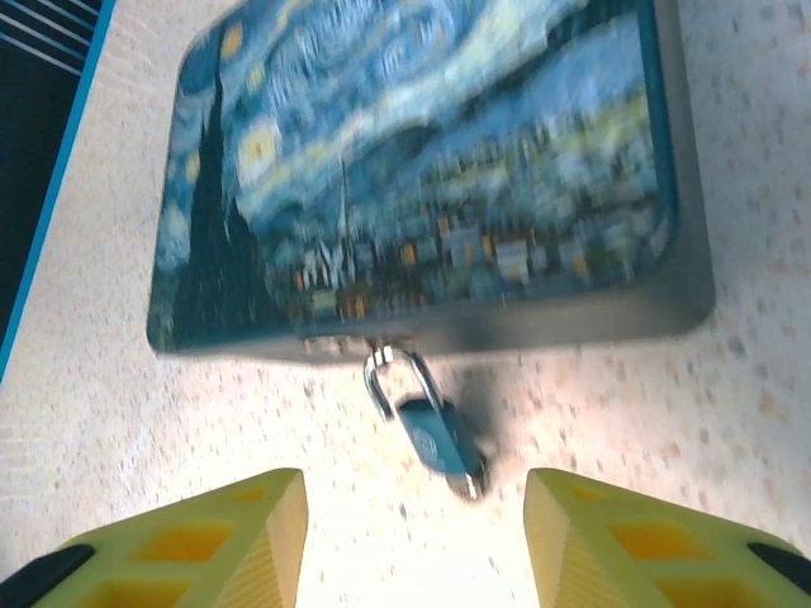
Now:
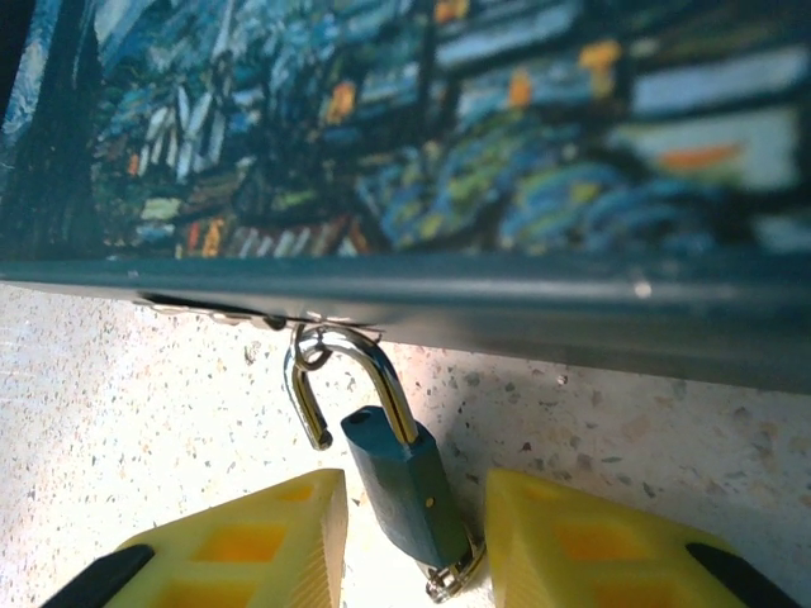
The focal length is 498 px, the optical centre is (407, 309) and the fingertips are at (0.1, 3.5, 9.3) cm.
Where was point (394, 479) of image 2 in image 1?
[433, 429]
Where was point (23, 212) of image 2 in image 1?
[203, 310]
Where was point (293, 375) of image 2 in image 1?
[370, 377]
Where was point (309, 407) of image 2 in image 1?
[380, 395]
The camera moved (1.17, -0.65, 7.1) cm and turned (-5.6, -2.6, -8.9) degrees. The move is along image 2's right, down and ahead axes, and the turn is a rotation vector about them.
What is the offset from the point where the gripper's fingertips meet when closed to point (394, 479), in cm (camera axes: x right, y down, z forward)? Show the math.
Match in image 1: (433, 429)
Lens distortion: small
Without the rotation = (433, 429) rotated by (5.6, 2.6, 8.9) degrees = (440, 383)
Shift in y = 383 − 479 = -96 px
Pixels from centre = 383 − 309 = 74 px
Depth = (focal length × move down − pixels from centre × move ahead) ÷ shift = (498 × (-0.65) − 74 × 7.1) ÷ (-96) = (-323.7 − 525.4) ÷ (-96) = -849.1 ÷ (-96) = 8.8 cm
Right of the camera = (x − centre x) × depth ÷ focal length = (394 − 407) × 8.8 ÷ 498 = -0.2 cm
Down from the camera = (y − centre y) × depth ÷ focal length = (479 − 309) × 8.8 ÷ 498 = 3.0 cm
From the fingertips = (right, down, depth) − fingertips = (-0.2, 3.0, 8.8) − (0.1, 3.5, 9.3) = (-0.3, -0.5, -0.5) cm
Between the fingers? yes
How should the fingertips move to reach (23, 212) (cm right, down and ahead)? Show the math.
Match in image 1: (203, 310)
Lens distortion: small
Without the rotation = (203, 310) rotated by (5.6, 2.6, 8.9) degrees = (233, 232)
Shift in x = 233 − 23 = 210 px
Pixels from centre = 233 − 407 = -174 px
Depth = (focal length × move right − pixels from centre × move ahead) ÷ shift = (498 × 1.17 − (-174) × 7.1) ÷ 210 = (582.66 − (-1235.4)) ÷ 210 = 1818.06 ÷ 210 = 8.7 cm
Right of the camera = (x − centre x) × depth ÷ focal length = (23 − 407) × 8.7 ÷ 498 = -6.7 cm
Down from the camera = (y − centre y) × depth ÷ focal length = (212 − 309) × 8.7 ÷ 498 = -1.7 cm
From the fingertips = (right, down, depth) − fingertips = (-6.7, -1.7, 8.7) − (0.1, 3.5, 9.3) = (-6.8, -5.2, -0.6) cm
Between the fingers? no
